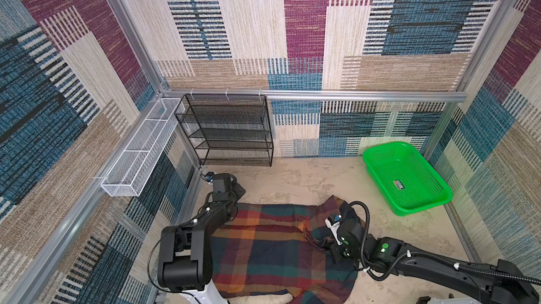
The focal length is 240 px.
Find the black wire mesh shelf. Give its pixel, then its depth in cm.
(242, 135), 116.1 cm
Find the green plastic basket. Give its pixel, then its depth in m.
(407, 185), 1.116 m
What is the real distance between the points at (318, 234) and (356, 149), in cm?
54.3
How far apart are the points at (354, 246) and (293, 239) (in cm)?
35.0
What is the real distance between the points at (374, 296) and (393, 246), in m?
0.333
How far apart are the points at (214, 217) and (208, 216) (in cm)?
2.4
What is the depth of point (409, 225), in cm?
98.6
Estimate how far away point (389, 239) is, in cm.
60.2
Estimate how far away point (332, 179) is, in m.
1.156
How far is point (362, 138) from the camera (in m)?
1.197
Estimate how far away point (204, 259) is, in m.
0.493
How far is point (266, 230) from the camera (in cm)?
96.6
